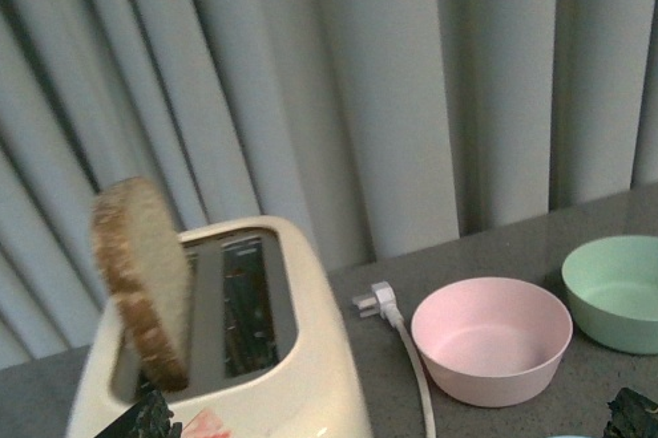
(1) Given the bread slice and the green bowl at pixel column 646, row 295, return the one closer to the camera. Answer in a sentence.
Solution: Comparing the bread slice and the green bowl at pixel column 646, row 295, the smaller distance from the camera belongs to the bread slice.
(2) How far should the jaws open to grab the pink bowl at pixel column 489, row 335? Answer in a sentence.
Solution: The width of the pink bowl at pixel column 489, row 335 is 0.109 m.
